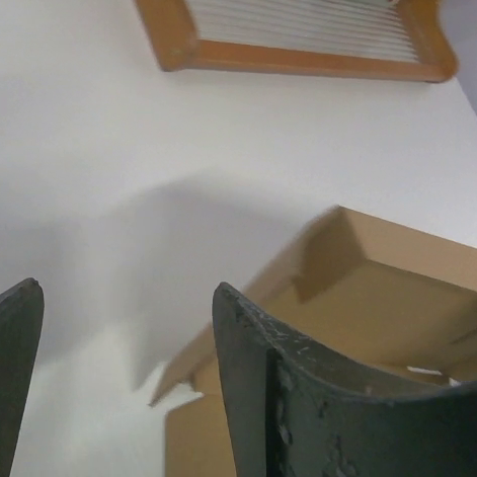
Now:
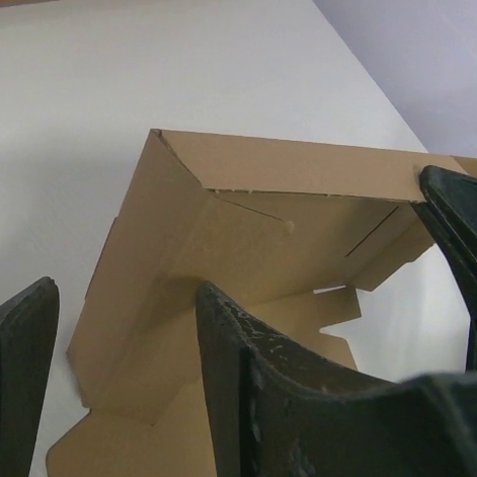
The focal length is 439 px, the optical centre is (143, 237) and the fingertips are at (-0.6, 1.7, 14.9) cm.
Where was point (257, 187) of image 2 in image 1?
[406, 268]
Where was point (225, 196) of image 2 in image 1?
[374, 268]
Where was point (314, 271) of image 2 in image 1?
[414, 350]
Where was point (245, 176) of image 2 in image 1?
[401, 257]
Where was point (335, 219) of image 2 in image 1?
[453, 309]
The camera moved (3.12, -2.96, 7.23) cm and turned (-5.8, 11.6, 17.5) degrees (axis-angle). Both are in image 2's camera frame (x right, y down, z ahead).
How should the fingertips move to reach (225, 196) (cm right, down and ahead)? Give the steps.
In image 1: (374, 268)
Lens distortion: small
With the camera's turn undone = (374, 268) rotated by (5.8, -11.6, -17.5) degrees = (264, 171)
Disparity in x = 264 - 225 = 39 px
Pixels from centre = 264 - 143 = 121 px
Depth = (focal length * move right - pixels from centre * move ahead) / disparity = (439 * 3.12 - 121 * 7.23) / 39 = (1369.68 - 874.83) / 39 = 494.85 / 39 = 12.7 cm
Right of the camera = (x - centre x) * depth / focal length = (225 - 143) * 12.7 / 439 = 2.4 cm
Down from the camera = (y - centre y) * depth / focal length = (196 - 237) * 12.7 / 439 = -1.2 cm
From the fingertips = (right, down, depth) - fingertips = (2.4, -1.2, 12.7) - (-0.6, 1.7, 14.9) = (3.0, -2.9, -2.2) cm
Between the fingers? no
